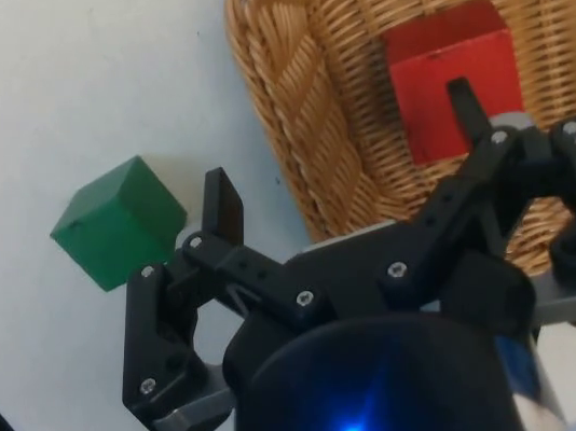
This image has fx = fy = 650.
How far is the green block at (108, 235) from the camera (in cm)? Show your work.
Physical size ≈ 6.8 cm
Opposite edges: (78, 263), (165, 186)
Apparent size = √((165 − 78)² + (263 − 186)²) = 116 px
Depth = focal length × physical size ÷ apparent size = 650 × 6.8 ÷ 116 = 38.1 cm
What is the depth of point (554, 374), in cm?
44.7
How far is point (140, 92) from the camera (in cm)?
36.2
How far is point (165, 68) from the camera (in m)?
0.353
